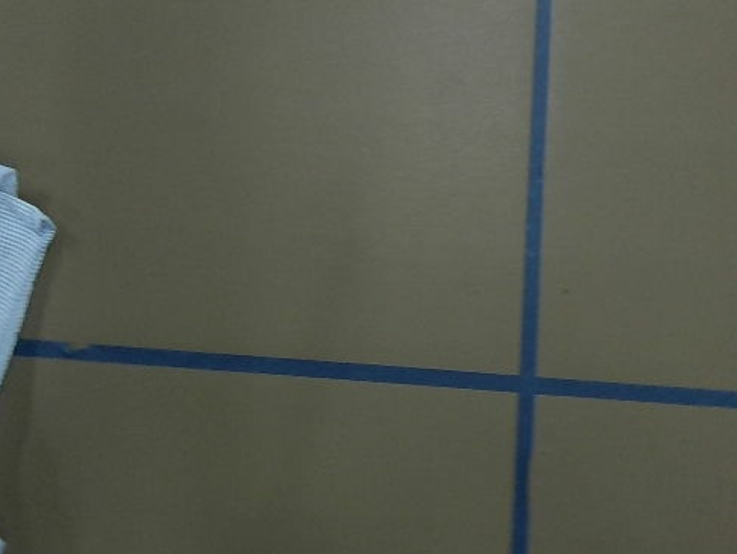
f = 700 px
How far into the scene is point <501, 58>, counting from the camera (mm)? Answer: 446
Using depth, how far is point <285, 278> from point <476, 446> (mm)? Answer: 147
Give me the depth of point <614, 331>. In mm, please. Answer: 419
Report the depth value at point <476, 446>. In mm, please. Answer: 402
Tell me the distance from the viewpoint to point <452, 345>. In mm, please. Answer: 412
depth from camera for point <91, 412>
In mm, please. Answer: 392
How far away from the viewer does point <285, 278> sit (mm)? Answer: 412
Please report the distance between the lens and point <517, 477>. In mm, please. Answer: 401
